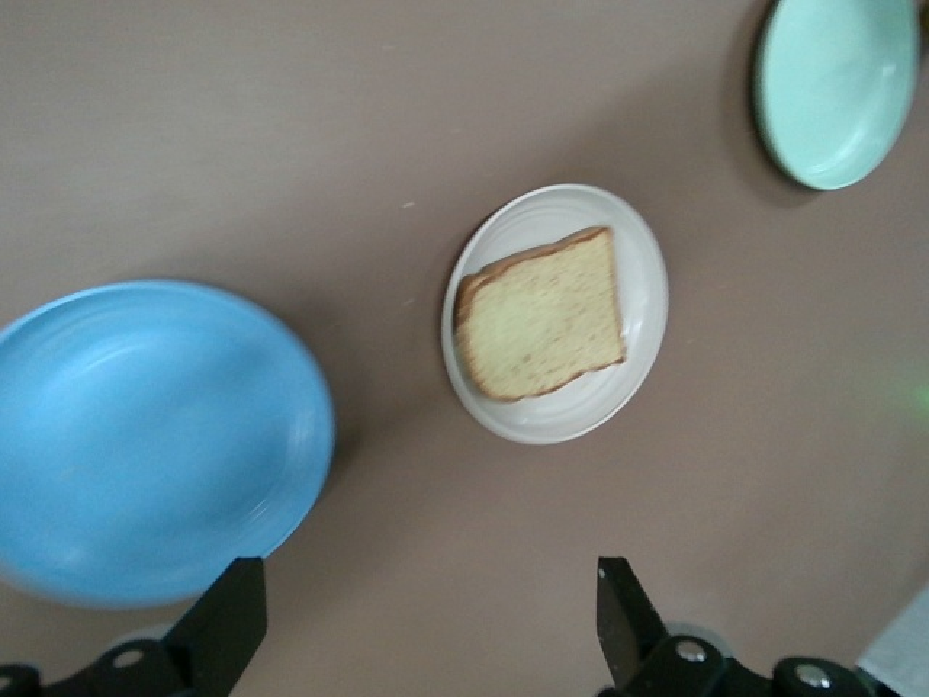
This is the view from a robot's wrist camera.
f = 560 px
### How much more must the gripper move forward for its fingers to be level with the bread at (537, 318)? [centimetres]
26.8

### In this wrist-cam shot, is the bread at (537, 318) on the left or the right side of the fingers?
right

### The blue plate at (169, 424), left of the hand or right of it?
left

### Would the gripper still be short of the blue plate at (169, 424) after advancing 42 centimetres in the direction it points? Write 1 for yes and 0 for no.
0

